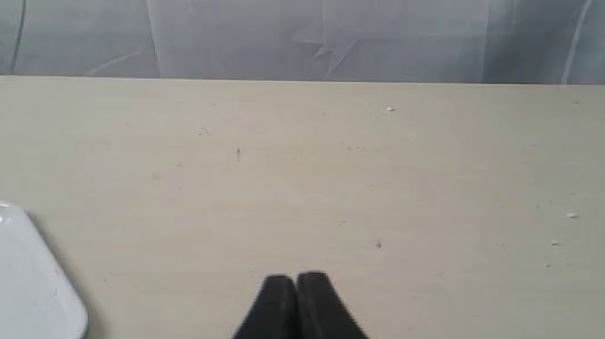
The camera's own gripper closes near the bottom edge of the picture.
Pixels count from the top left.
- How far is the fingertip position from the white tray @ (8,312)? Answer in centimetres. No need to be exact.
- The straight-line distance between the gripper tips and the white tray is 30cm.
